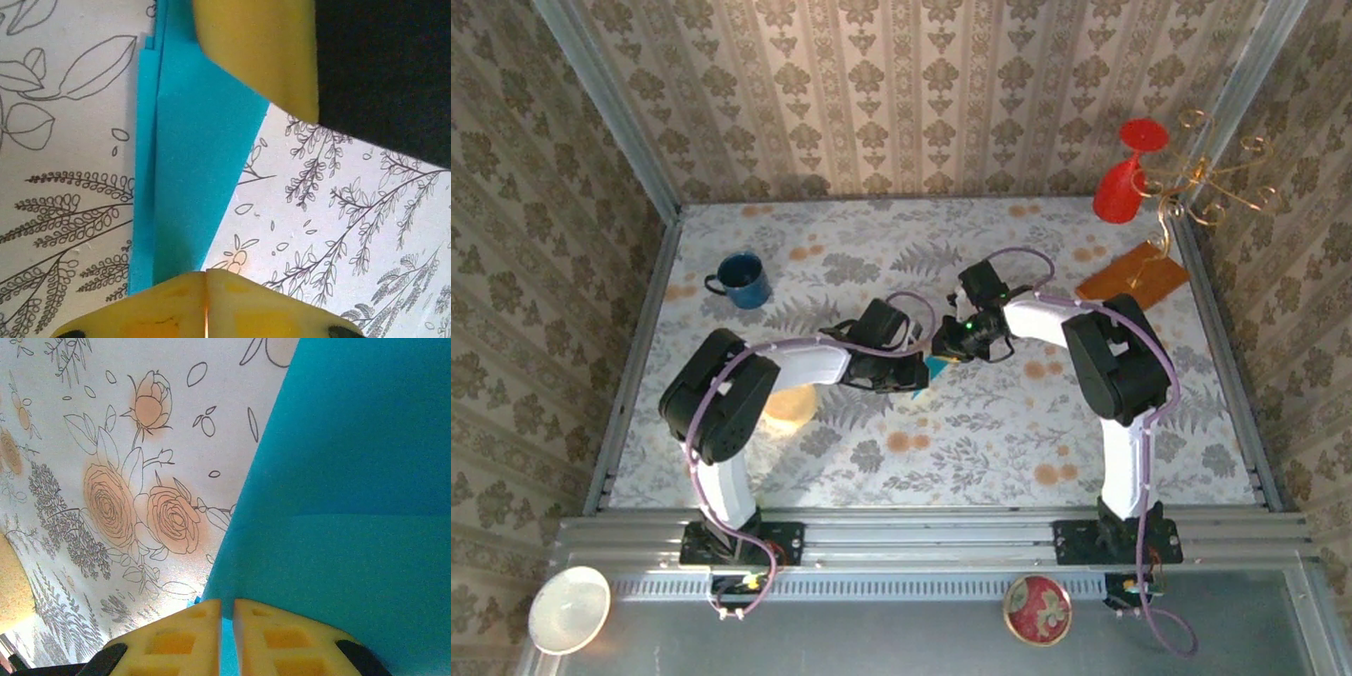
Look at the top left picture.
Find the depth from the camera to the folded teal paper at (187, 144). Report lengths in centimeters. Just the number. 9.3
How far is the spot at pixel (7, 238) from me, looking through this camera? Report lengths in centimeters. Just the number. 7.2
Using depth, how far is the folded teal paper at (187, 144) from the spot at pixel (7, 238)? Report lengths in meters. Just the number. 0.045
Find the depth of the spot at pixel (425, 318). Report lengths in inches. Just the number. 8.2
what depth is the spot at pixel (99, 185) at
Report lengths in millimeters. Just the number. 82
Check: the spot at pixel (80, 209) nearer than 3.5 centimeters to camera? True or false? false
